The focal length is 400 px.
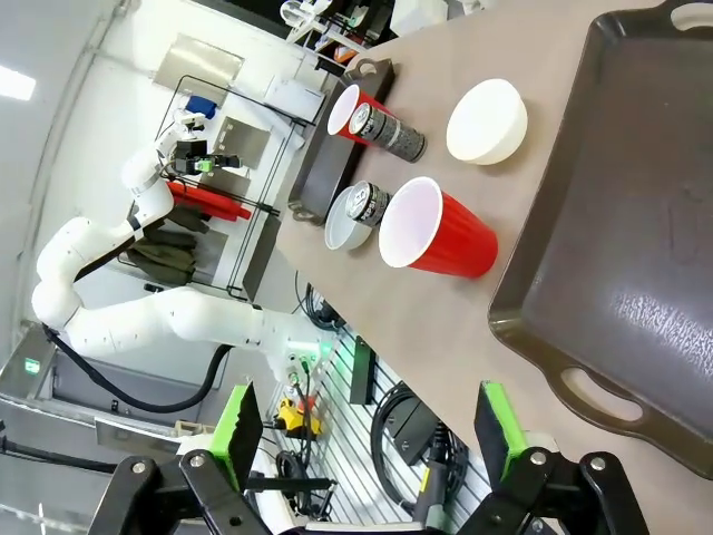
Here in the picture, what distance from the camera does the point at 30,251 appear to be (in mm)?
3349

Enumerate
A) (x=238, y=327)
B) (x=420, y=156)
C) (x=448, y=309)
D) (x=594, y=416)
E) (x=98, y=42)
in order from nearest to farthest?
(x=594, y=416), (x=448, y=309), (x=420, y=156), (x=238, y=327), (x=98, y=42)

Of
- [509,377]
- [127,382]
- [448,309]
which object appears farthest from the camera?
[127,382]

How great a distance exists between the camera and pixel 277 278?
3.746m

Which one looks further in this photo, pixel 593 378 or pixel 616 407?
pixel 593 378

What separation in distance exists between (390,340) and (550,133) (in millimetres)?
340

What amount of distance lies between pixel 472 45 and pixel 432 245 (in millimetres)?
414

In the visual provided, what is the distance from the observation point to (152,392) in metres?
4.221

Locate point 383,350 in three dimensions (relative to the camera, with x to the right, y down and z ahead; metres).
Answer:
(0.037, 0.104, 0.559)

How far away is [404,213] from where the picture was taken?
446 millimetres

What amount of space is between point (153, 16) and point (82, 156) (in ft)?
5.194

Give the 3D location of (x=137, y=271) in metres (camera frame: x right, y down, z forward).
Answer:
(-2.371, -0.050, 3.928)

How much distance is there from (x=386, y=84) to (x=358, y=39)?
2193mm

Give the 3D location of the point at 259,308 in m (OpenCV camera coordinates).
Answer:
(-0.247, 0.081, 0.995)

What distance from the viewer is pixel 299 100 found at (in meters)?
3.378

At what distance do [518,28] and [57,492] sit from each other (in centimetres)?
395.2

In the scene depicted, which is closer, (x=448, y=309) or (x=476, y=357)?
(x=476, y=357)

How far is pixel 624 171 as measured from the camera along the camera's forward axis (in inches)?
12.28

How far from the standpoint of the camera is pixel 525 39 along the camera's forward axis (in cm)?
46.3

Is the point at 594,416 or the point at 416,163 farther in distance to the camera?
the point at 416,163

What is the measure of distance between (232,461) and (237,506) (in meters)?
0.026

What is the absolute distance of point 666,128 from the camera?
0.898 ft

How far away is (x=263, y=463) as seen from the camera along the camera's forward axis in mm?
1007
